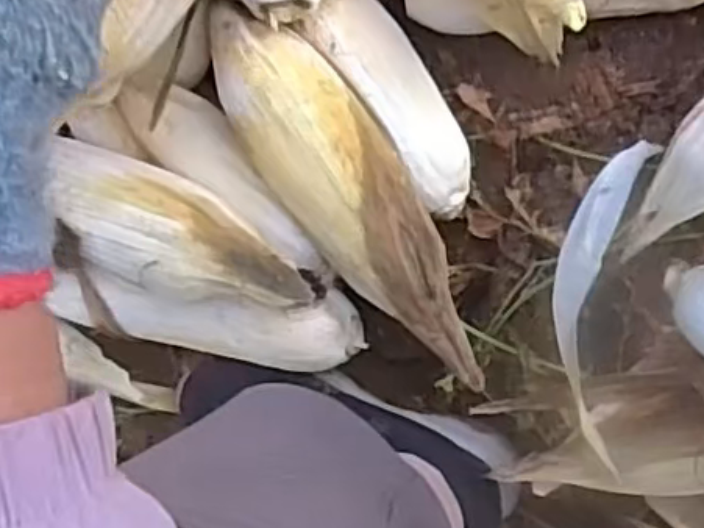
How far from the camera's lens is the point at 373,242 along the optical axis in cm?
58.0

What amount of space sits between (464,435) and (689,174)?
0.820ft

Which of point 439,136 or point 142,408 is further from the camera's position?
point 142,408

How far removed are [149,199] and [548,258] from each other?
0.27 m

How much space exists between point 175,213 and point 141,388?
0.15 metres

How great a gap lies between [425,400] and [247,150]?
0.23m

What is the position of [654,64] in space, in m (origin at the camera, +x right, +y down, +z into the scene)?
(0.206, -0.135, 0.608)

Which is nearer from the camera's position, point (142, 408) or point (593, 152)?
point (593, 152)

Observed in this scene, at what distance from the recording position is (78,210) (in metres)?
0.62

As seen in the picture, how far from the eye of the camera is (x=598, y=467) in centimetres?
61.3

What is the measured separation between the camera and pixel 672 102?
0.60 meters

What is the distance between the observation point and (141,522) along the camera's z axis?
0.603 ft

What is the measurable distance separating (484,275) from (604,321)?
9.0cm

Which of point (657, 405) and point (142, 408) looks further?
point (142, 408)

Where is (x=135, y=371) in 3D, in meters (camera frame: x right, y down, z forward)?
(-0.159, 0.080, 0.698)

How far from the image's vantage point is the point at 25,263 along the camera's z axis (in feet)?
0.57

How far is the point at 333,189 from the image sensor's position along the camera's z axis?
57.6 centimetres

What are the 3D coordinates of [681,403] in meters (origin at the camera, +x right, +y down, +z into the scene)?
(0.225, 0.095, 0.602)

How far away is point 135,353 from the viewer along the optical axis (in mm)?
705

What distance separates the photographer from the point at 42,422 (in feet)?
0.57

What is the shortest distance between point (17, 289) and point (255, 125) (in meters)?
0.43
